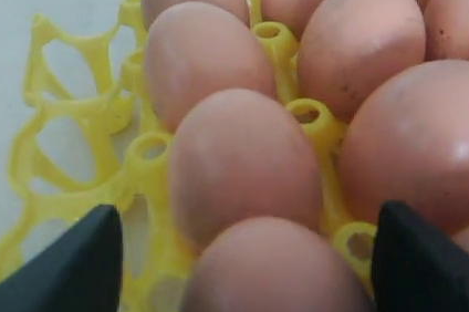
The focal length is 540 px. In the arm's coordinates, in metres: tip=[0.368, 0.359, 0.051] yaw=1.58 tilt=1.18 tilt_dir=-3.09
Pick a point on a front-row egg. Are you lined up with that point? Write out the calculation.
Front-row egg: pixel (278, 308)
Where the gripper would land if lowered straight down: (251, 240)
Error right in the image ≈ 0.006 m
Error up in the image ≈ -0.021 m
Image right, in the arm's axes = (cos(yaw), sin(yaw)) = (cos(1.58), sin(1.58)) = (-0.009, 1.000)
Image up, in the arm's axes = (-sin(yaw), cos(yaw)) = (-1.000, -0.009)
Move = error right * image right + error up * image up = 0.006 * (-0.009, 1.000) + (-0.021) * (-1.000, -0.009) = (0.021, 0.006) m
Target = tip + move = (0.368, 0.359) + (0.021, 0.006) = (0.389, 0.365) m
Length of the move = sqrt(0.021^2 + 0.006^2) = 0.022 m
Lined up (within 0.02 m)? 0.022 >= 0.02, so no
